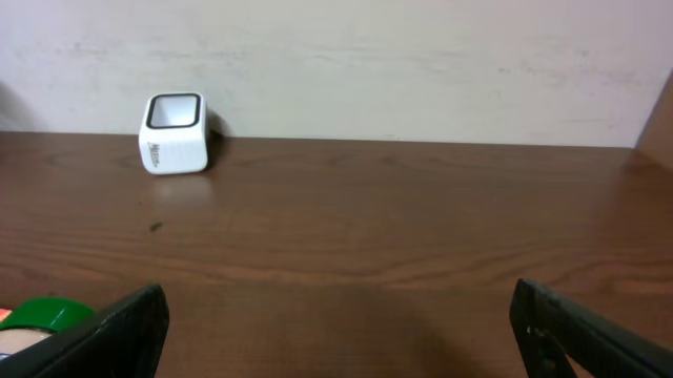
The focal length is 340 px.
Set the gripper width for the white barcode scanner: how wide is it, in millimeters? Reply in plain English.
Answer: Probably around 89 mm.
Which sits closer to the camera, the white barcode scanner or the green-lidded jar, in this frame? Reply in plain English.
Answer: The green-lidded jar is closer to the camera.
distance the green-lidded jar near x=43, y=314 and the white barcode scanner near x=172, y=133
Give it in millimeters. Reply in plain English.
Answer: I get 303 mm.
